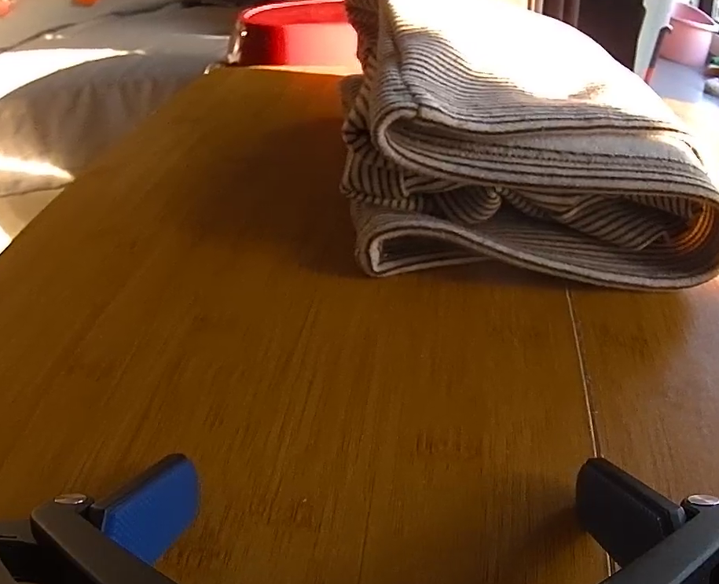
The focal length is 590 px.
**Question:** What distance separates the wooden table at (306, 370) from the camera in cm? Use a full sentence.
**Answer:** The camera is separated from the wooden table at (306, 370) by 19.0 centimetres.

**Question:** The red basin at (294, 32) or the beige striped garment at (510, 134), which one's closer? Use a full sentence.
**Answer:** In the depth comparison of the beige striped garment at (510, 134) and the red basin at (294, 32), the closer one is the beige striped garment.

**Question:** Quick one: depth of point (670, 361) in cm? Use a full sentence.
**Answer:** Relative to the camera, point (670, 361) sits at a depth of 18.9 centimetres.

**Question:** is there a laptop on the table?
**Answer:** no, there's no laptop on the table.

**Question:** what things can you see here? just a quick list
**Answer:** folded striped cloth, wooden table, red container, grey cushioned seat, pink tub, gripper fingers

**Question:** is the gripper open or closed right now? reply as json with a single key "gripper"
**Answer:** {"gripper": "open"}

